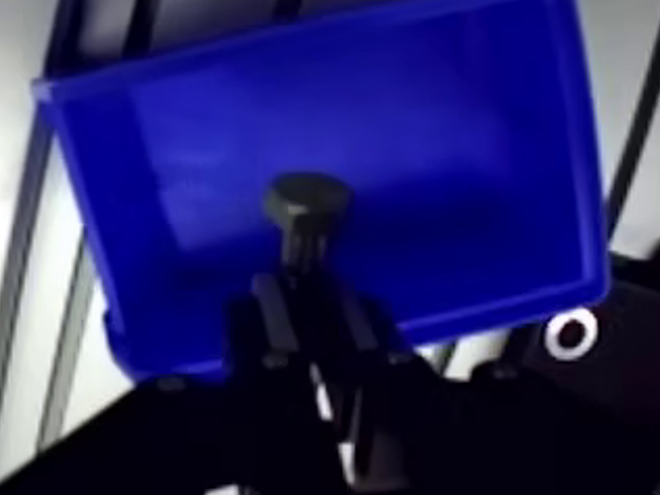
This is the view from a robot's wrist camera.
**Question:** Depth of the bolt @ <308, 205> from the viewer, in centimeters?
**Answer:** I'd estimate 16.3 cm.

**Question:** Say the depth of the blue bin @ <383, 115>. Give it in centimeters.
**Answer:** Roughly 29.6 cm from the viewpoint.

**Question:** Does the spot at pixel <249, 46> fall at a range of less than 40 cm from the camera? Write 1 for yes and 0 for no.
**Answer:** 1

